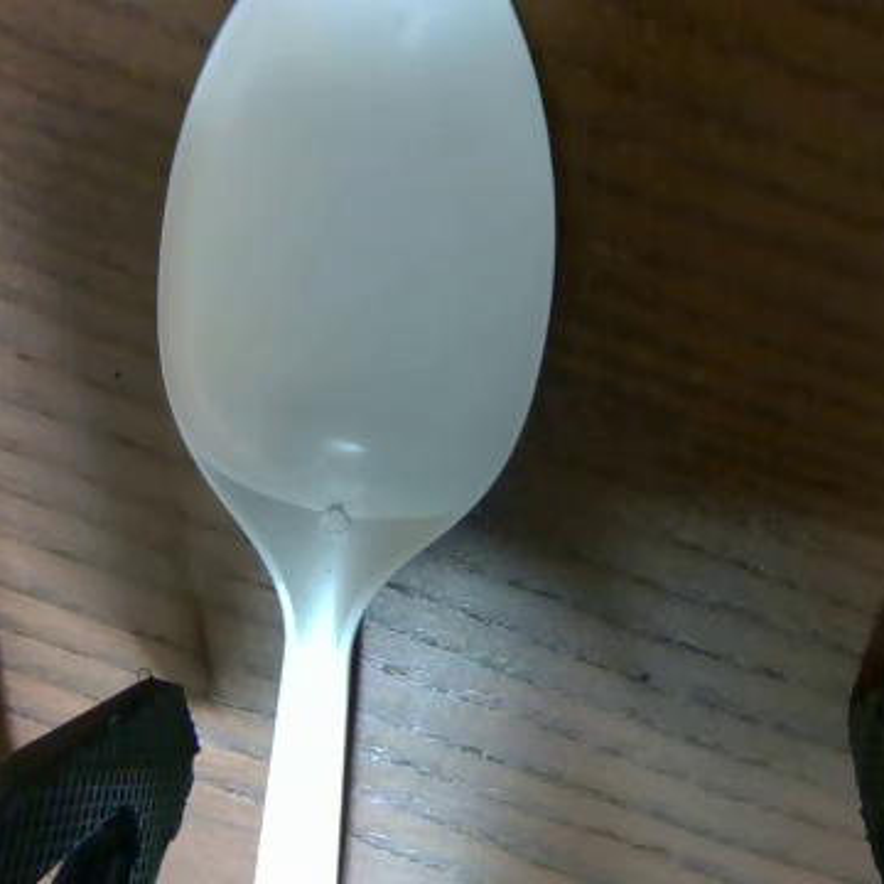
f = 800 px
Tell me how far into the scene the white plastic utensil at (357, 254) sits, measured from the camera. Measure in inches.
roughly 3.0 in
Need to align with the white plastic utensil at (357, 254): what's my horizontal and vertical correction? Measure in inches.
left 0.5 in, up 2.2 in
